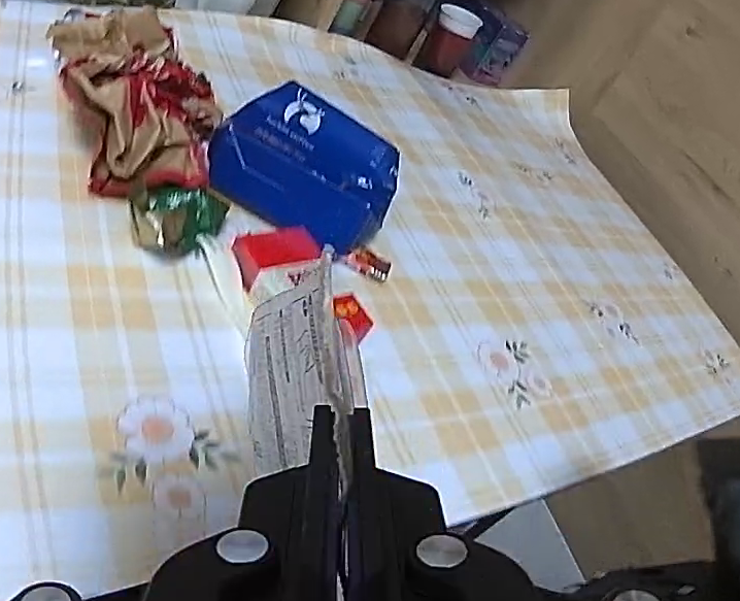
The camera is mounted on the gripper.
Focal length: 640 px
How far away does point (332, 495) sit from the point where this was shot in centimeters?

9.5 cm

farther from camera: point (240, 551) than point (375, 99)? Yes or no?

no

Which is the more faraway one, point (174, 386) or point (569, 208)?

point (569, 208)

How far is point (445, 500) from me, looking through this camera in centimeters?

36.4 cm

